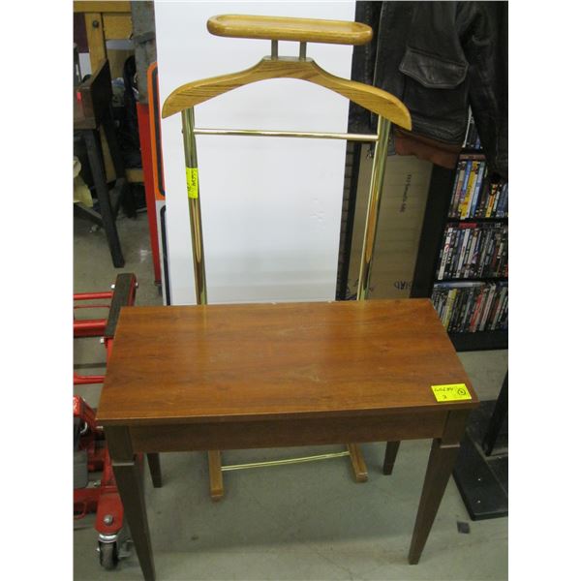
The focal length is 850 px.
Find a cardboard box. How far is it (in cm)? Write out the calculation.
Location: (391, 224)
Edge pixels: (382, 297), (401, 156)
Span in pixels = sqrt((401 - 382)^2 + (297 - 156)^2) = 142 px
Actual span: about 42.1 cm
Distance = focal length * actual span / span in pixels = 850 * 42.1 / 142 = 252.0 cm
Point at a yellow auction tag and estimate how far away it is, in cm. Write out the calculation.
Location: (451, 392)
Edge pixels: (432, 390), (469, 392)
Span in pixels = sqrt((469 - 432)^2 + (392 - 390)^2) = 37 px
Actual span: about 7.2 cm
Distance = focal length * actual span / span in pixels = 850 * 7.2 / 37 = 165.4 cm
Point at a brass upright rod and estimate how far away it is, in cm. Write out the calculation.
Location: (194, 206)
Edge pixels: (186, 109), (201, 303)
Span in pixels = sqrt((201 - 186)^2 + (303 - 109)^2) = 195 px
Actual span: about 42.8 cm
Distance = focal length * actual span / span in pixels = 850 * 42.8 / 195 = 186.6 cm
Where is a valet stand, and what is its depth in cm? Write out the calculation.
Location: (297, 73)
Edge pixels: (278, 464), (290, 18)
Span in pixels = sqrt((290 - 278)^2 + (464 - 18)^2) = 446 px
Actual span: about 88.1 cm
Distance = focal length * actual span / span in pixels = 850 * 88.1 / 446 = 167.9 cm
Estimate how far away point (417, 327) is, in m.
1.812
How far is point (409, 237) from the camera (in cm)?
252.5
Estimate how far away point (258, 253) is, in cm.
231.3
